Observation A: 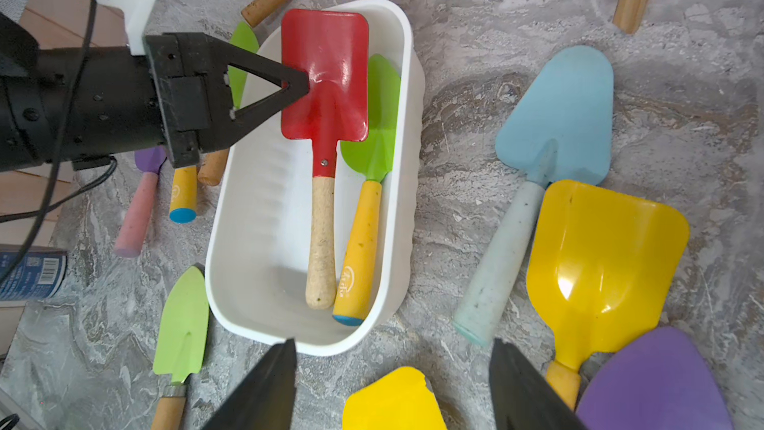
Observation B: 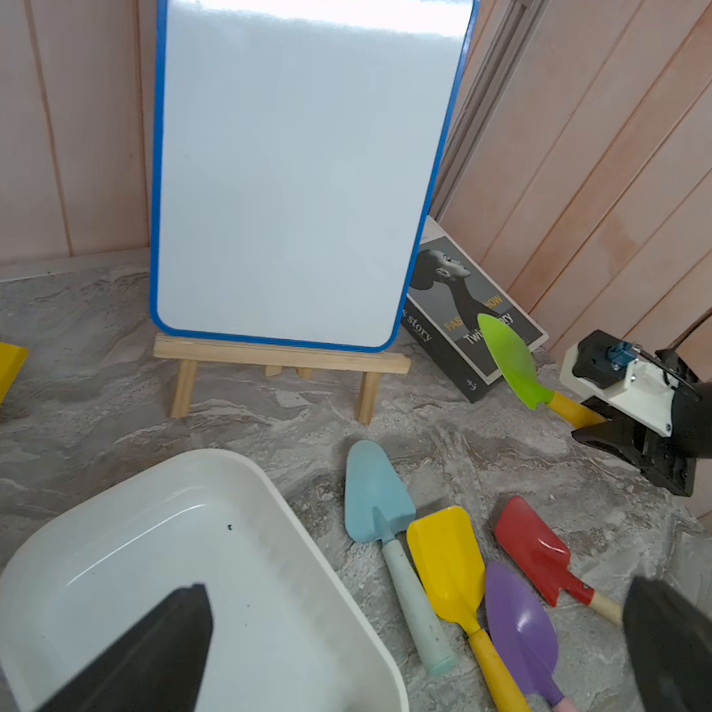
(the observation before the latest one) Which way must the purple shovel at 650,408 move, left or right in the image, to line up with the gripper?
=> Left
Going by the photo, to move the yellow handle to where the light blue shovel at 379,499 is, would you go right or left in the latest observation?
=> Left
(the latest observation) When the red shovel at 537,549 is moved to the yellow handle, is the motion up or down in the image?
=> Down
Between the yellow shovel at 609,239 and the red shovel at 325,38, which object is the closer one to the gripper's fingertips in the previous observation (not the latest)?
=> The yellow shovel
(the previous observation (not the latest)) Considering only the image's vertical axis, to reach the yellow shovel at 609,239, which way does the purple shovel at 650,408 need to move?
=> Up
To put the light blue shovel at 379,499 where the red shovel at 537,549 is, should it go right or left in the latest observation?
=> Right
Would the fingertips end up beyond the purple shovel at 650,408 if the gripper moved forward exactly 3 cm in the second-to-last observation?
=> Nope
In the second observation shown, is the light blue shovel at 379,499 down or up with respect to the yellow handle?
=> Up
